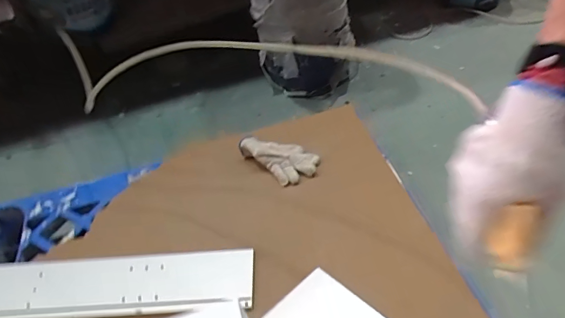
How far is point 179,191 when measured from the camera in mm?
946

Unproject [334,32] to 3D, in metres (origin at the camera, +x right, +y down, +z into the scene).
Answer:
(0.159, -0.390, 1.261)

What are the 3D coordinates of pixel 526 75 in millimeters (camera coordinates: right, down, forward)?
(188, -64, 314)

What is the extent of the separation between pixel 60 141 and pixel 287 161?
0.819 meters

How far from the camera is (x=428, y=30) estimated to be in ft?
5.227

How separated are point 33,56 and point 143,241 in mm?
914

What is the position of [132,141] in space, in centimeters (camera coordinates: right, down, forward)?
(-50.4, -5.7, 137.2)

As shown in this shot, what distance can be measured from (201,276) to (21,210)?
1.679 feet

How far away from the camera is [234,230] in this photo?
2.829 ft

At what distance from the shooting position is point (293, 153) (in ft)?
3.225

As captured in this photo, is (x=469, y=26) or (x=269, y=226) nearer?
(x=269, y=226)

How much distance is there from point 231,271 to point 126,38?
101.0cm

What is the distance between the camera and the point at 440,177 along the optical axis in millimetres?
1110

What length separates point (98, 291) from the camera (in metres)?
0.785

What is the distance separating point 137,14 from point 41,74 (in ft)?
1.339

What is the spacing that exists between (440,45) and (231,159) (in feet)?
3.165

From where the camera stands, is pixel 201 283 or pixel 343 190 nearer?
pixel 201 283

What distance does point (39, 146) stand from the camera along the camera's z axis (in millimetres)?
1323

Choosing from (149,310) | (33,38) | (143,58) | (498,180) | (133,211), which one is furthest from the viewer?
(33,38)

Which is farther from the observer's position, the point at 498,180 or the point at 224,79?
the point at 224,79

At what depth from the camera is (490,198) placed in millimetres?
305

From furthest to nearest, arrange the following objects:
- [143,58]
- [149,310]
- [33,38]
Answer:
[33,38]
[143,58]
[149,310]

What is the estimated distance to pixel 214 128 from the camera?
4.667ft
